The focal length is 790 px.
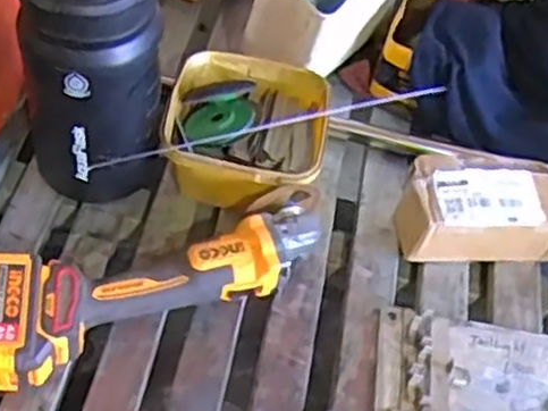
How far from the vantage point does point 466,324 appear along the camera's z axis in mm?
830

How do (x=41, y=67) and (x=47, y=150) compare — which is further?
(x=47, y=150)

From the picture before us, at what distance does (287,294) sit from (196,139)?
19.1 centimetres

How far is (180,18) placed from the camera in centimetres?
107.3

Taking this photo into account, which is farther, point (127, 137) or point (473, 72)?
point (473, 72)

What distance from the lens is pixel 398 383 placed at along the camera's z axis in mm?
781

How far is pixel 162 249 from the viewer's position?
0.844 meters

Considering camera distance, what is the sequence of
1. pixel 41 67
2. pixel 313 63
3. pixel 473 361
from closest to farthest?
1. pixel 41 67
2. pixel 473 361
3. pixel 313 63

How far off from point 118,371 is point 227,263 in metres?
0.147

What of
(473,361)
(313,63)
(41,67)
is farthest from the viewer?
(313,63)

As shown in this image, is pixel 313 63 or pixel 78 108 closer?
pixel 78 108

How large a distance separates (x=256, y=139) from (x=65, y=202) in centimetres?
22.3

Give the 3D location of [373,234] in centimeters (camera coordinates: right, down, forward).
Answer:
(10.9, 3.2, 89.5)

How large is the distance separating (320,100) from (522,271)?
288mm

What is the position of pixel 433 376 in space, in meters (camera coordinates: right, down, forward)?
(0.152, 0.164, 0.777)

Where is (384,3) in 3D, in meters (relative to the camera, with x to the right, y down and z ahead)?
(0.132, -0.246, 1.002)

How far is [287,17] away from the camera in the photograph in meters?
0.883

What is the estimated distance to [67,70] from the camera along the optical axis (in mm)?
711

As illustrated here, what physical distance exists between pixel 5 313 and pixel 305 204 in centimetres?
33.6

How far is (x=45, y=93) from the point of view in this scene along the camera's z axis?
75.2cm

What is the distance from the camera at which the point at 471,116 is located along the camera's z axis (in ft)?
3.133

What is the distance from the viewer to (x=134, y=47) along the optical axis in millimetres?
727

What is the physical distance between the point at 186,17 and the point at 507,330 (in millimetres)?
569
